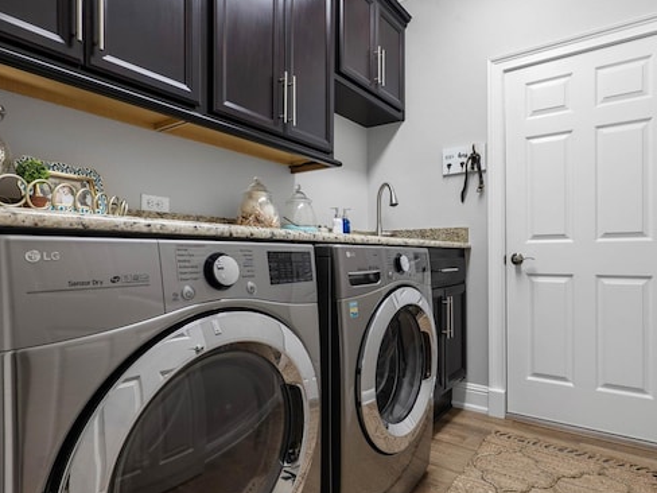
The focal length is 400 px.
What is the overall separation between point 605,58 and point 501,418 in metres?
1.95

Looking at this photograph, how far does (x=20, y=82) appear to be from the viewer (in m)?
1.29

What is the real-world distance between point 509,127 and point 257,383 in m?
1.97

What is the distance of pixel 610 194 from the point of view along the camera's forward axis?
1889mm

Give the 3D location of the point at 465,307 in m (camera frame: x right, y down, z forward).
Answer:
(0.81, 0.36, 2.32)

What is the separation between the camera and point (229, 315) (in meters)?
0.84

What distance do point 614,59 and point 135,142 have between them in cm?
223

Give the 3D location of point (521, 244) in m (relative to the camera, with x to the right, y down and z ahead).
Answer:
(1.07, -0.01, 2.14)

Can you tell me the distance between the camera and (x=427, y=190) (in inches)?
98.4

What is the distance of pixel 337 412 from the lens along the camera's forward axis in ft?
3.67

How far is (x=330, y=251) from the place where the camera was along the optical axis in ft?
3.71

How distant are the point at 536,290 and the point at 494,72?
1.25 metres

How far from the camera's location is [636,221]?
1820 millimetres

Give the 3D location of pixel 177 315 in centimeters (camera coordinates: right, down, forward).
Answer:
(-27, 13, 76)

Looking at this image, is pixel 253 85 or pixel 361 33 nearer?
pixel 253 85

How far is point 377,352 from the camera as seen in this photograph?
48.3 inches

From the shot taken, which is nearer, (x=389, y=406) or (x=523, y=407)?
(x=389, y=406)

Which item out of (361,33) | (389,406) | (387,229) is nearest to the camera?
(389,406)

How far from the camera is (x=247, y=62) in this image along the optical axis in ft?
5.28

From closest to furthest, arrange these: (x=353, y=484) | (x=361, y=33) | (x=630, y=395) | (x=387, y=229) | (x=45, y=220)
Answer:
(x=45, y=220) < (x=353, y=484) < (x=630, y=395) < (x=361, y=33) < (x=387, y=229)

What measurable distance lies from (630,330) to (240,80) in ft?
6.84

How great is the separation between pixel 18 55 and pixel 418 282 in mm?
1344

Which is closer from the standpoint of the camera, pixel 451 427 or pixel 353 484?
pixel 353 484
